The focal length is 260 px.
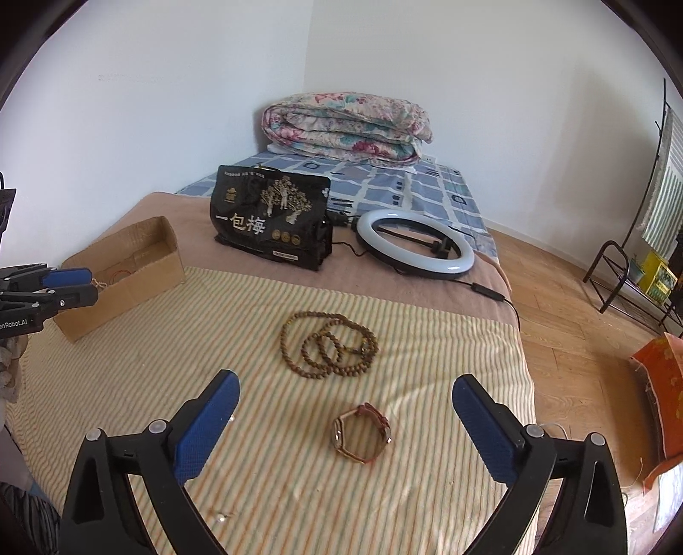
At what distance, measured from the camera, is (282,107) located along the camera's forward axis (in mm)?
971

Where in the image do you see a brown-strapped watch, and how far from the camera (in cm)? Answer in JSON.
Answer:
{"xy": [342, 433], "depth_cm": 21.8}

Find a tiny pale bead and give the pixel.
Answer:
(219, 518)

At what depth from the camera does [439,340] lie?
0.334 metres

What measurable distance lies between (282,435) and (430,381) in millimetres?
181

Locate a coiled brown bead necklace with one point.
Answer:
[336,350]

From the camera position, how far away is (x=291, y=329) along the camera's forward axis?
33.2cm

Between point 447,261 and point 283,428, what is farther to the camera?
point 447,261

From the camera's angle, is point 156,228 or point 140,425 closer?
point 140,425

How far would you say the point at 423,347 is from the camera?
1.068 feet

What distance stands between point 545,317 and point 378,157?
1027 mm

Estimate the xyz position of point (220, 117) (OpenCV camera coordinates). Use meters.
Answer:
(-0.475, -0.641, 0.819)

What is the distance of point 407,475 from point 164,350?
12.74 inches

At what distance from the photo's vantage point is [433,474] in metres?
0.199

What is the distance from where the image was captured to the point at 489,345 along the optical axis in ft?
1.097

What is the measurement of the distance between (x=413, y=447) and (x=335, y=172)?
90.8 centimetres

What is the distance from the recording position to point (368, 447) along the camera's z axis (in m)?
0.223

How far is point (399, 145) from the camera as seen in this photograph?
101.5cm

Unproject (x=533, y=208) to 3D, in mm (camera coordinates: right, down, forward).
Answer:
(1251, -476, 1349)

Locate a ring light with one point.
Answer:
[416, 245]
